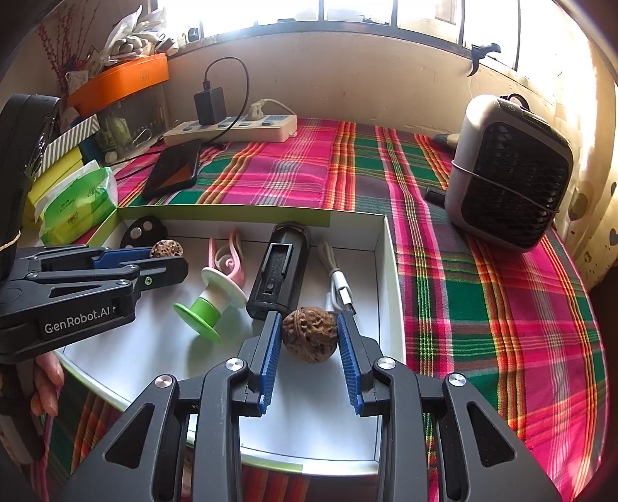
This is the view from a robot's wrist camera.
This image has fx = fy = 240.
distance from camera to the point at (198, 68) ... 0.368 meters
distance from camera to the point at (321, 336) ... 0.104 meters
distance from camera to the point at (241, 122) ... 0.336 meters
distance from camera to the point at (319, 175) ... 0.252 meters
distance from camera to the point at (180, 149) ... 0.315 meters
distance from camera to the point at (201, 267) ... 0.166 meters
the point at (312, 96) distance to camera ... 0.405 meters
